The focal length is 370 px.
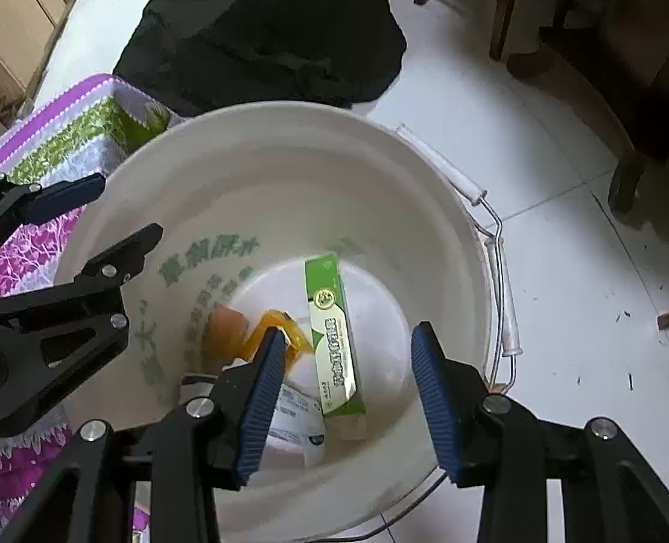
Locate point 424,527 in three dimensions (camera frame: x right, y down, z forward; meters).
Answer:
(0.168, 0.503, 0.578)

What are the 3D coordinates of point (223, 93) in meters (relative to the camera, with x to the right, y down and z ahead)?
(-0.302, -0.472, 0.875)

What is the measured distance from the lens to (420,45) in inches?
39.03

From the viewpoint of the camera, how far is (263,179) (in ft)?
0.870

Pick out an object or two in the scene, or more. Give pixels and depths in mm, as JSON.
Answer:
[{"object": "green box", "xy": [336, 331], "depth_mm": 340}]

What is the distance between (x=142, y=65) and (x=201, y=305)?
102.3 cm

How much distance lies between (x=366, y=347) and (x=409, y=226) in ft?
0.530

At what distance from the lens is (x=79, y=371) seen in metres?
0.110

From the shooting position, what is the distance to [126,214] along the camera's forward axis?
21.1 centimetres

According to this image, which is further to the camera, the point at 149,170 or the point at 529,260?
the point at 529,260

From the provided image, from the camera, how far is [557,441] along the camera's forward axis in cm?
6.6

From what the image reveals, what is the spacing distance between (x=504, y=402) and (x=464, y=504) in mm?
695

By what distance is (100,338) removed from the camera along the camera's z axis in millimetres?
120

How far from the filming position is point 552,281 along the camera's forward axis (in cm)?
70.0

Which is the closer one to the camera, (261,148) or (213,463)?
(213,463)

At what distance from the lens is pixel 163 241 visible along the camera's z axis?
26.4 centimetres

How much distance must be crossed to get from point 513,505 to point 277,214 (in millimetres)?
287
